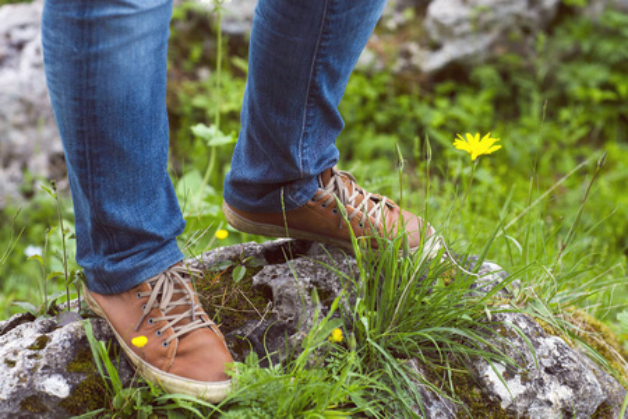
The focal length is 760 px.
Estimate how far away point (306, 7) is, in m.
0.894
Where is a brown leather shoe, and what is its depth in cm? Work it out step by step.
Position in the image: (334, 221)
Edges: (222, 210), (429, 224)
Span in the image = sqrt((429 - 222)^2 + (224 - 210)^2) = 207 px
Real span: about 29.0 cm
Distance from the camera = focal length * real span / span in the image = 760 * 29.0 / 207 = 106.5 cm
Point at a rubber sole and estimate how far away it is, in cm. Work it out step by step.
Position in the image: (162, 376)
Edges: (83, 293), (217, 402)
Span in the image = sqrt((217 - 83)^2 + (402 - 293)^2) = 173 px
Real span: about 20.2 cm
Distance from the camera = focal length * real span / span in the image = 760 * 20.2 / 173 = 88.7 cm
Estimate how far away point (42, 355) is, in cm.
92.0
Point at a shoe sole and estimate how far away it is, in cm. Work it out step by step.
Position in the image: (303, 235)
Edges: (228, 221), (437, 252)
Span in the image = sqrt((437 - 228)^2 + (252 - 221)^2) = 211 px
Real span: about 30.2 cm
Distance from the camera = focal length * real span / span in the image = 760 * 30.2 / 211 = 108.8 cm
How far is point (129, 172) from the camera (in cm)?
86.9
